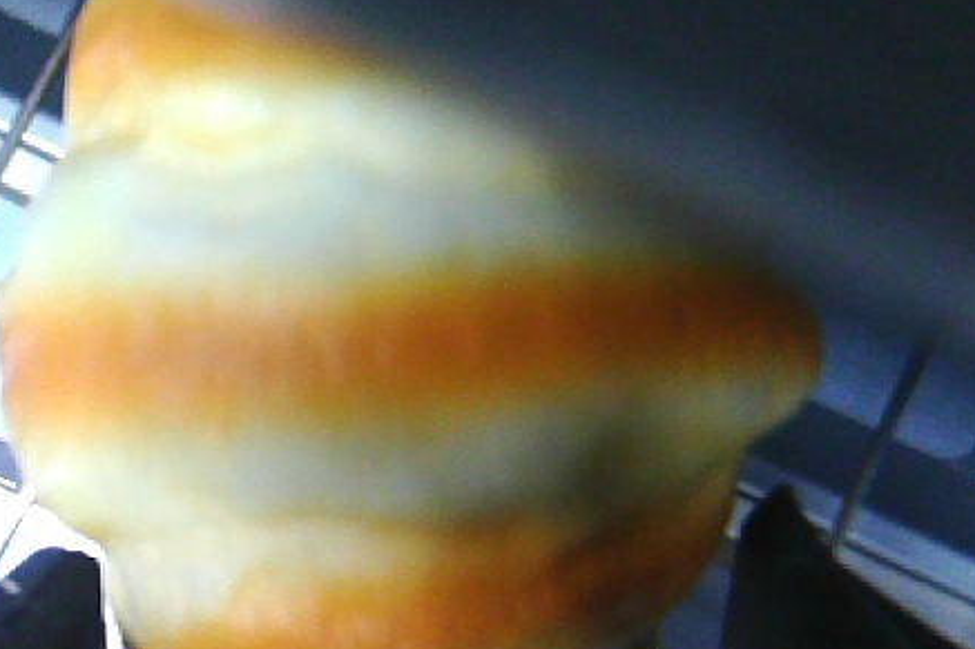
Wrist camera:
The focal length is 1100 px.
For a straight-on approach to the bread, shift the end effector 0.3 centimeters to the left and 3.4 centimeters up.
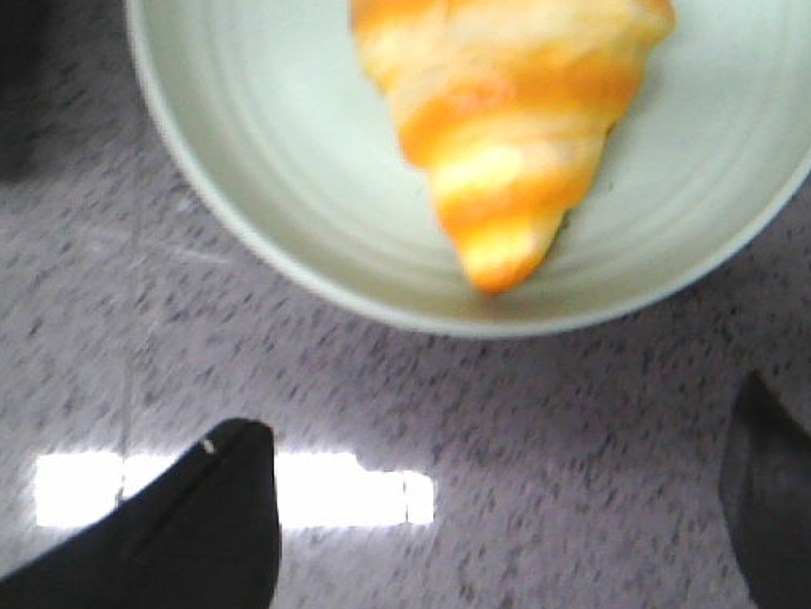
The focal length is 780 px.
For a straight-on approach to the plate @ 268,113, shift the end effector 6.5 centimeters to the left and 3.0 centimeters up.
